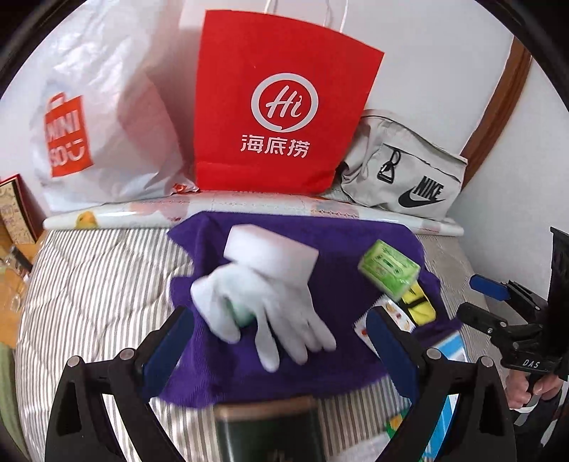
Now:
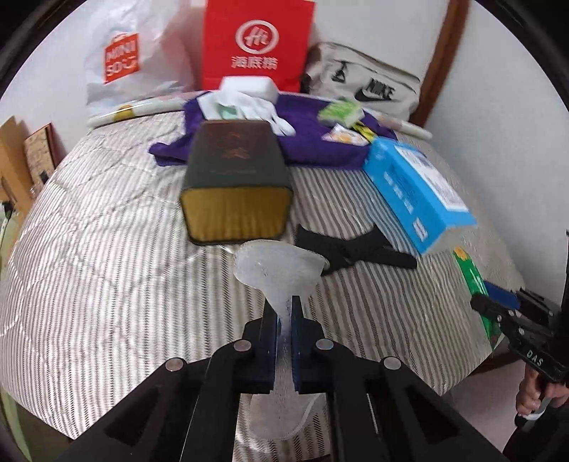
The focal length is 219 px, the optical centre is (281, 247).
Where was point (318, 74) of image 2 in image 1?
[360, 164]
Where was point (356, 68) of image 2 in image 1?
[409, 160]
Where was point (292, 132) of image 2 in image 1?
[331, 344]
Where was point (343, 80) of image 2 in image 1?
[391, 179]
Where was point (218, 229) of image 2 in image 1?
out of view
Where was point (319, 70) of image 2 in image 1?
[362, 158]
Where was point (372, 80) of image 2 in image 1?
[423, 179]
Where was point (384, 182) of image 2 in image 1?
hidden
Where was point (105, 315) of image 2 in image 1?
out of view
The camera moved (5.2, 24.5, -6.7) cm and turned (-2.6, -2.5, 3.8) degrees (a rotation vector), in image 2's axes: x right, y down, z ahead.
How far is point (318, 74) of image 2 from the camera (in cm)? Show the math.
In image 1: (360, 164)
Lens distortion: too large to triangulate
Estimated depth ≈ 40.0 cm
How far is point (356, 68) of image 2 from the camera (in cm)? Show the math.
In image 1: (409, 160)
Lens distortion: too large to triangulate
Estimated depth ≈ 36.9 cm
